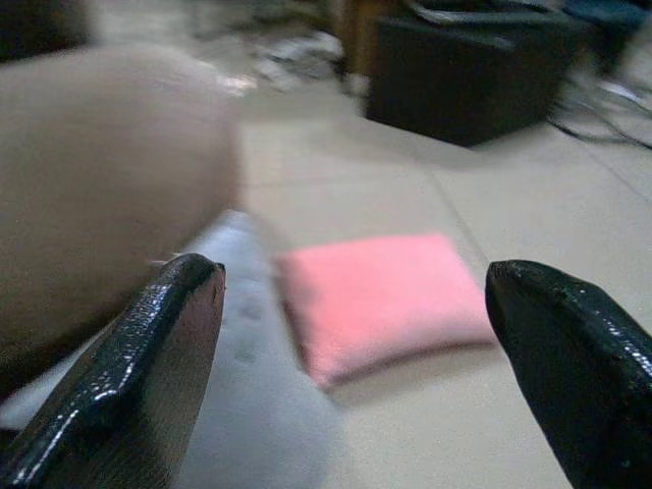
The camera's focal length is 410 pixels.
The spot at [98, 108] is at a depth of 55.0 cm.
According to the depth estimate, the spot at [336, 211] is 96.1 cm from the camera.
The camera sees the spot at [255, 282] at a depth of 44.6 cm.
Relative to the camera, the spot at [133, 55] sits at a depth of 71.4 cm.
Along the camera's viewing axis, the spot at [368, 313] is 65.4 cm out.
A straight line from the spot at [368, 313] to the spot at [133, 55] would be 59.1 cm long.
